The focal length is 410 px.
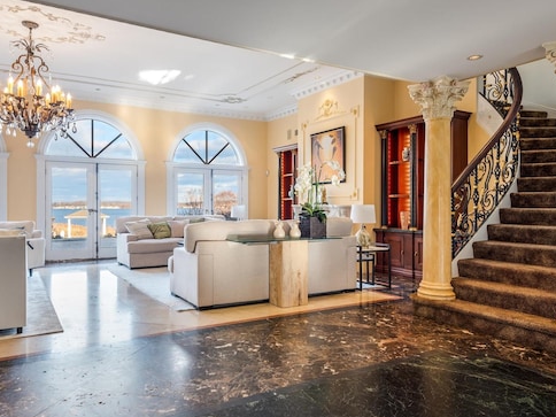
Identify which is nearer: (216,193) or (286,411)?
(286,411)

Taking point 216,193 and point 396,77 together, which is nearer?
point 396,77

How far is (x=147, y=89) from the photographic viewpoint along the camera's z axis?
28.1 ft

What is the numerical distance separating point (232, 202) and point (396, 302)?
21.4 ft

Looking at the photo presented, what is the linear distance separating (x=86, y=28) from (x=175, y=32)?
3.00 m

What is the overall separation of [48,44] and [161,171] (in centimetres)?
426

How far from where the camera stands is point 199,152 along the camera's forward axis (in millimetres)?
10617

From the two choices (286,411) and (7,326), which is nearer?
(286,411)

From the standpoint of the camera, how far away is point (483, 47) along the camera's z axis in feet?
12.5

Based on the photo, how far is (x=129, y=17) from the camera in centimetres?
299

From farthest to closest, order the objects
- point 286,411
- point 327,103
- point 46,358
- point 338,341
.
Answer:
1. point 327,103
2. point 338,341
3. point 46,358
4. point 286,411

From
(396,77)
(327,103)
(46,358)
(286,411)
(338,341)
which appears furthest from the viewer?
(327,103)

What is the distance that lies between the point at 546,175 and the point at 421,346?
339 cm

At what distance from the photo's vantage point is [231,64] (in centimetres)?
728

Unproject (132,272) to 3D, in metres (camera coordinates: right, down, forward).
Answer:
(-2.63, 1.16, 7.26)

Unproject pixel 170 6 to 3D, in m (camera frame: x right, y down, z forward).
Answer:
(-0.76, -1.43, 2.83)

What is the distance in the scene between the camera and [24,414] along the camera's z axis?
237 cm

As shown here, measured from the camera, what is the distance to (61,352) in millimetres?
3388

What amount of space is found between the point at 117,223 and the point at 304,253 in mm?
5071

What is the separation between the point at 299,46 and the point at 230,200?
7729 mm

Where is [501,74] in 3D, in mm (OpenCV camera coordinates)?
(3624, -2197, 6944)

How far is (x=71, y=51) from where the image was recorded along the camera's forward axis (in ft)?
20.8

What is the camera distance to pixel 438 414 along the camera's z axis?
256cm
